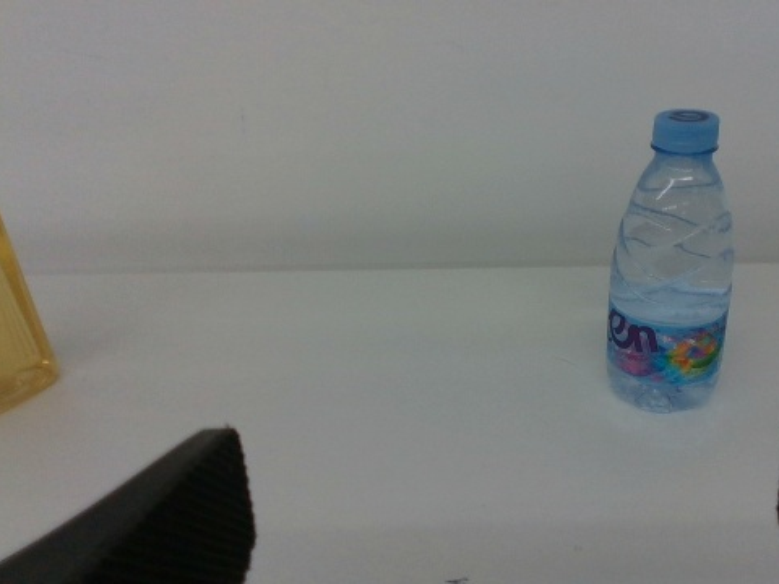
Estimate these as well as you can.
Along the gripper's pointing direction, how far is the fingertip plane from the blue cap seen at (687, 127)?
0.263 m.
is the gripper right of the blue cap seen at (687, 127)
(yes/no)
No.
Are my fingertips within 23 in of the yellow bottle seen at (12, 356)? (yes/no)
Yes.
